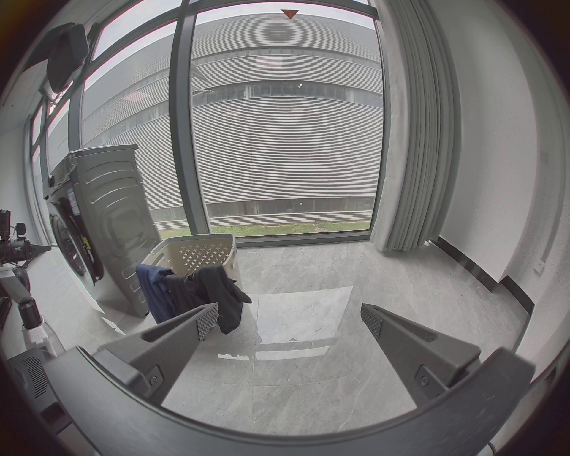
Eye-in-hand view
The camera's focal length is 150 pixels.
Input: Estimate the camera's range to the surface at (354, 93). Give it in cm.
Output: ~83 cm
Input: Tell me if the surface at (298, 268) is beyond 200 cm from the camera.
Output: no
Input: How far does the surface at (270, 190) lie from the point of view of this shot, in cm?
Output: ~112 cm
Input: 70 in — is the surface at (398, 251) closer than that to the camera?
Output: yes
